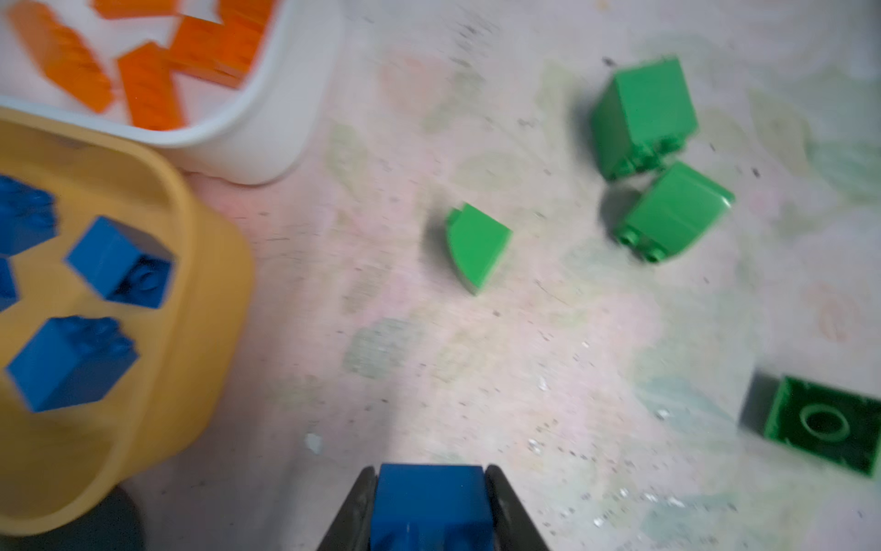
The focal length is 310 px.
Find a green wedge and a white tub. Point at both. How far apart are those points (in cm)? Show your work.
Green wedge: pixel (477, 246), depth: about 15.4 cm
White tub: pixel (276, 143), depth: about 16.9 cm
Offset in the image plane: about 12.1 cm
Depth offset = 16.9 - 15.4 = 1.5 cm
Distance = sqrt(offset in the image plane^2 + depth offset^2) = sqrt(12.1^2 + 1.5^2) = 12.2 cm
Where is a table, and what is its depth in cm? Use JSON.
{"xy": [428, 372], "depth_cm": 17.8}
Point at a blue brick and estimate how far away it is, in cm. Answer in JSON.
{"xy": [431, 515], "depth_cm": 7.4}
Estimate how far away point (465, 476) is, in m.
0.085
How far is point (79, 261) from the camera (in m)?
0.167
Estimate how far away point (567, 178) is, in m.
0.184
